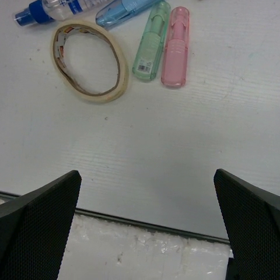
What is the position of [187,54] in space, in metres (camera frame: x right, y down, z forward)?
(0.052, -0.092, 0.248)

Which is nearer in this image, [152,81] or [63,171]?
[152,81]

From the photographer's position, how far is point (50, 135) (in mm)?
289

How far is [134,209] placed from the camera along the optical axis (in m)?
0.27

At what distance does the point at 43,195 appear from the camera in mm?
103

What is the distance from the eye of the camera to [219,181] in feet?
0.46

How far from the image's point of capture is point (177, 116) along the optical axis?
258 mm

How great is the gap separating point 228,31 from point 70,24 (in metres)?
0.17

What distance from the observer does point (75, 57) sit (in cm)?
27.9

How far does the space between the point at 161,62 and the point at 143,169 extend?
0.410 ft

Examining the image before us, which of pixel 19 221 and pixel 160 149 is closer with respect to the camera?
pixel 19 221

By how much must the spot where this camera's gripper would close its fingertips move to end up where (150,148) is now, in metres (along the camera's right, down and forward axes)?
(0.008, -0.010, 0.116)

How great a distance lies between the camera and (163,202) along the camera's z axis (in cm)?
26.4

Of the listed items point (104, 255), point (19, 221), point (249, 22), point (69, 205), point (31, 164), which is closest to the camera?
point (19, 221)

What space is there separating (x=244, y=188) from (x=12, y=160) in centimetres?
28.9

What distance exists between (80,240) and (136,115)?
0.546 feet

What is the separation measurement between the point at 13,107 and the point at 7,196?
0.12 m

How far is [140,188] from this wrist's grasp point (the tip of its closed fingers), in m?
0.12

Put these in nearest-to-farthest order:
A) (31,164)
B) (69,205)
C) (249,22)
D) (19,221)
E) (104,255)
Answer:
(19,221) → (69,205) → (249,22) → (104,255) → (31,164)

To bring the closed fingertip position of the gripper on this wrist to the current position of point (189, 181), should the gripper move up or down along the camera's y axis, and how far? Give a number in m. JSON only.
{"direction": "down", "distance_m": 0.027}

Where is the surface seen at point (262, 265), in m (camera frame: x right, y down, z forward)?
(0.048, 0.049, 0.086)

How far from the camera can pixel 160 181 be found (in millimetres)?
264

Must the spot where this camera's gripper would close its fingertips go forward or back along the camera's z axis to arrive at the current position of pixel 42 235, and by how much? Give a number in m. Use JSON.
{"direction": "back", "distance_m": 0.051}

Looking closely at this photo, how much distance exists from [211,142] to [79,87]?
0.17 meters

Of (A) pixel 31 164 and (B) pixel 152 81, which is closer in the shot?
(B) pixel 152 81

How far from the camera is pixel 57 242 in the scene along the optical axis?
0.370 feet

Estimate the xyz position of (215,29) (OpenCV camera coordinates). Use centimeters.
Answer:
(8.2, -12.0, 24.7)
